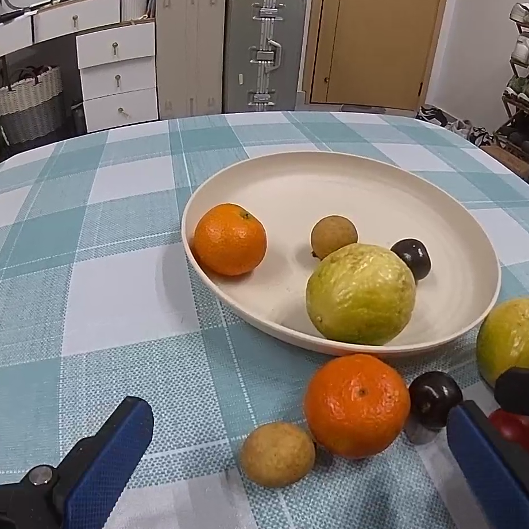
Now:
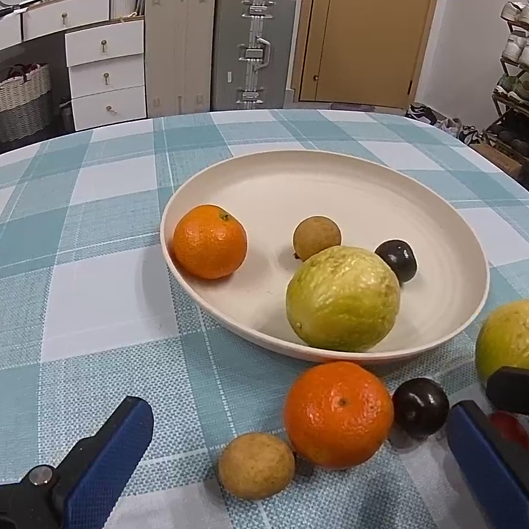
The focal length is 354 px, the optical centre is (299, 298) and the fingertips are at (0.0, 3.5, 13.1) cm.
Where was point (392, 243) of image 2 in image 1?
[407, 241]
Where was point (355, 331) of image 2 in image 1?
[373, 325]
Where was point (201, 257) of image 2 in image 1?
[223, 254]
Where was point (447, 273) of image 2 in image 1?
[460, 271]
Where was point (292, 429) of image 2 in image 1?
[312, 419]
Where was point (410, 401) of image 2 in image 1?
[425, 393]
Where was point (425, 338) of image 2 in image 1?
[439, 332]
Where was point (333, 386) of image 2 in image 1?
[352, 377]
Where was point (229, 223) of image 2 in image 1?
[249, 221]
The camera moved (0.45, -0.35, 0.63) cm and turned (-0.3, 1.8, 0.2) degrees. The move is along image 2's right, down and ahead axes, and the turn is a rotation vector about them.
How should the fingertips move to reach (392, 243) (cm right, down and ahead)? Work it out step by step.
Match in image 1: (407, 241)
Lens distortion: small
Corrected for the turn = (407, 241) rotated by (0.3, -1.8, -0.2) degrees = (395, 239)
Parallax in y = 239 − 243 = -4 px, too small to triangulate
Depth ≈ 22.5 cm
Right of the camera ≈ 6.1 cm
Down from the camera ≈ -3.6 cm
From the fingertips = (right, down, depth) − fingertips = (6.1, -3.6, 22.5) − (0.0, 3.5, 13.1) = (6.1, -7.1, 9.4) cm
Between the fingers? no
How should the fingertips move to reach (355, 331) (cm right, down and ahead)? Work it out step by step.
Match in image 1: (373, 325)
Lens distortion: small
Corrected for the turn = (373, 325) rotated by (0.3, -1.8, -0.2) degrees = (362, 323)
Parallax in y = 323 − 331 = -8 px, too small to triangulate
Depth ≈ 15.9 cm
Right of the camera = (x − centre x) × depth / focal length = (355 − 299) × 15.9 / 354 = 2.5 cm
Down from the camera = (y − centre y) × depth / focal length = (331 − 298) × 15.9 / 354 = 1.5 cm
From the fingertips = (right, down, depth) − fingertips = (2.5, 1.5, 15.9) − (0.0, 3.5, 13.1) = (2.5, -2.0, 2.8) cm
Between the fingers? no
